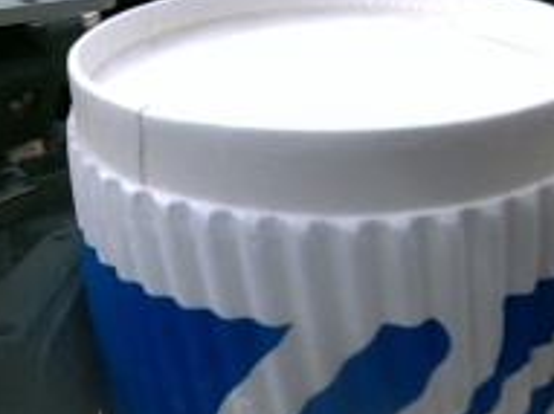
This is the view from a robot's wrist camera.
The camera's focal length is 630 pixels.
Tell me how far into the scene pixel (218, 169) sits, measured from the camera.
=> 5.5 centimetres
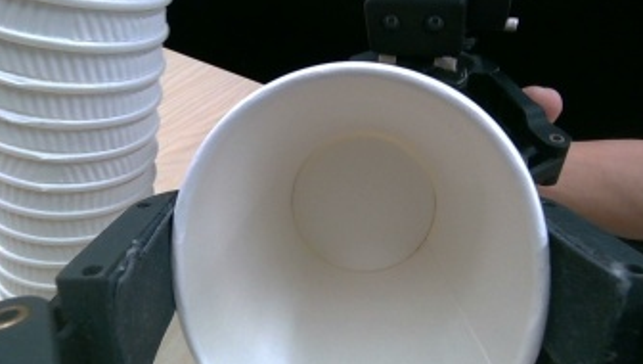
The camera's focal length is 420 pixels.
Tell me how far into the scene pixel (527, 204) sits, measured from the camera.
=> 7.7 centimetres
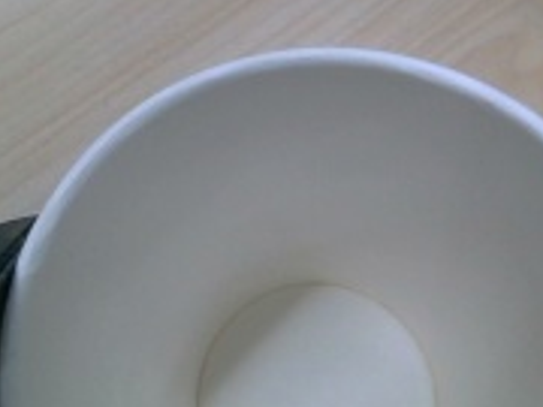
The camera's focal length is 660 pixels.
Tell me how far into the scene pixel (16, 296) sits, measured from the camera.
=> 7.5 centimetres
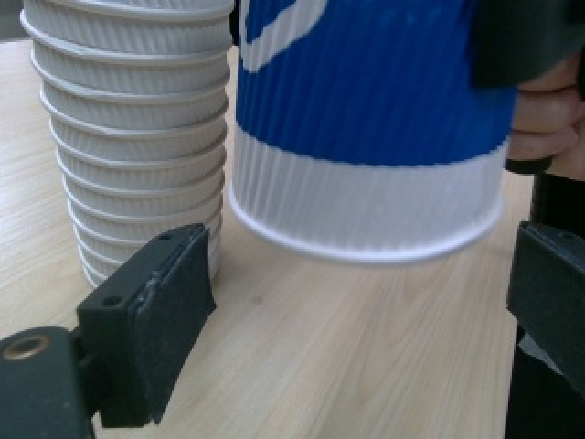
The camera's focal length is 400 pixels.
Tell me how far into the scene pixel (565, 37) sits, measured from the camera.
=> 7.6 centimetres
